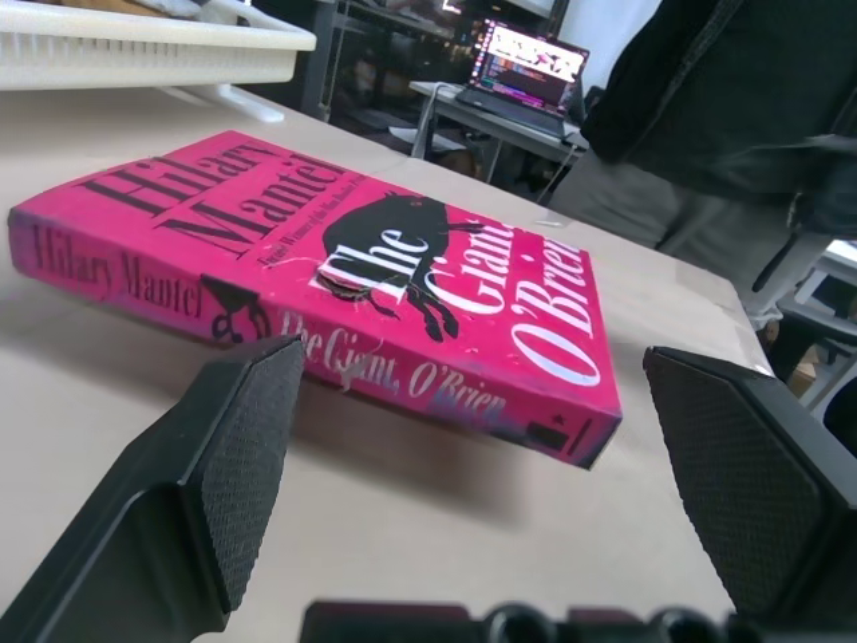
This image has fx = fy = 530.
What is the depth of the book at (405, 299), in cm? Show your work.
Real span ≈ 23.1 cm
Endpoints: (69, 182), (613, 372)
Apparent span = √((613 - 69)² + (372 - 182)²) = 576 px
Distance from the camera = focal length × real span / apparent span = 530 × 23.1 / 576 = 21.3 cm
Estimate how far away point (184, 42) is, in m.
0.383
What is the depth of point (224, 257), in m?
0.198
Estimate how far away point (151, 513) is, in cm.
5.9
